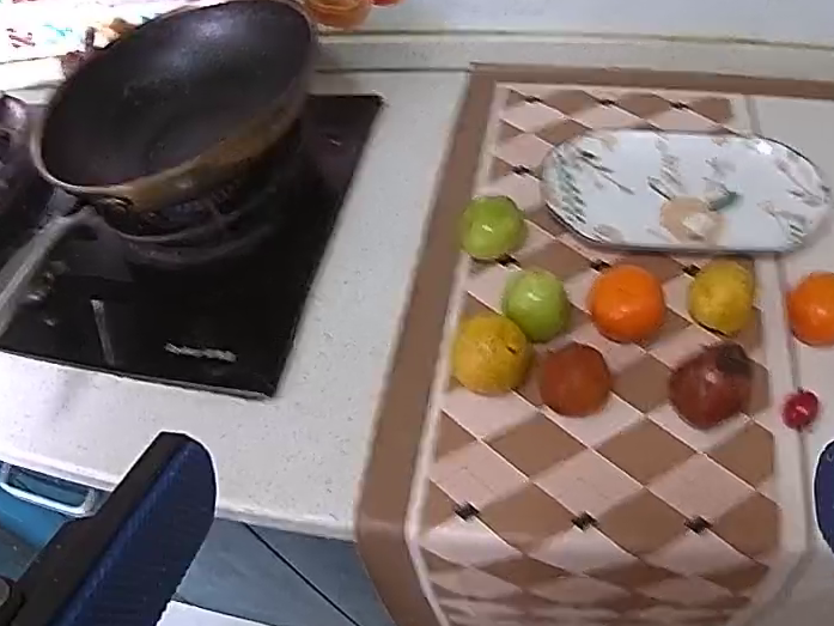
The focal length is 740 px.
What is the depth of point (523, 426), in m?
0.548
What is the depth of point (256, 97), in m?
0.733
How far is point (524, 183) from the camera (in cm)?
73.4
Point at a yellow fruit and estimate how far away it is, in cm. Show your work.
Location: (489, 347)
Opposite edges: (452, 350), (532, 359)
Span in the image = √((532 − 452)² + (359 − 350)²) = 81 px
Real span ≈ 6.0 cm
Distance from the camera = focal length × real span ÷ span in the image = 740 × 6.0 ÷ 81 = 54.8 cm
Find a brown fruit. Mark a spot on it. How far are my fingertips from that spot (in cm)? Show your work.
Where the fingertips would meet: at (510, 413), depth ≈ 13.1 cm
Brown fruit: at (708, 390), depth ≈ 50.3 cm
Forward = object depth − fingertip depth = 50.3 − 13.1 = 37.2 cm
Right of the fingertips ≈ 14.1 cm
Down from the fingertips ≈ 8.6 cm
Straight-line distance = √(forward² + right² + down²) = √(37.2² + 14.1² + 8.6²) = 40.7 cm
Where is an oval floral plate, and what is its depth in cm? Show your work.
Location: (615, 184)
Opposite edges: (542, 185), (830, 197)
Span in the image = √((830 − 542)² + (197 − 185)²) = 288 px
Real span ≈ 28.3 cm
Distance from the camera = focal length × real span ÷ span in the image = 740 × 28.3 ÷ 288 = 72.7 cm
